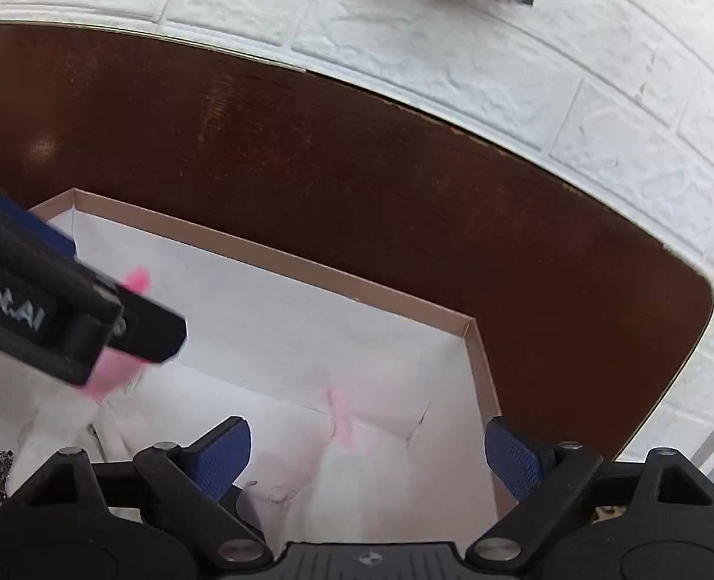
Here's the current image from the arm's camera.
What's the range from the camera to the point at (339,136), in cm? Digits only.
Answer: 25.6
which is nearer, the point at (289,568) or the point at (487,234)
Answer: point at (289,568)
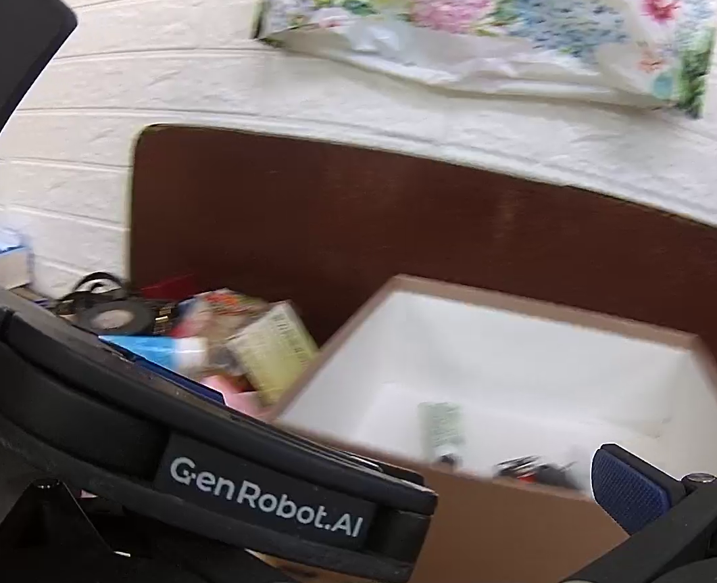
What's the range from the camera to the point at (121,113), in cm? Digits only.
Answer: 58.6
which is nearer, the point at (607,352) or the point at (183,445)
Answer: point at (183,445)
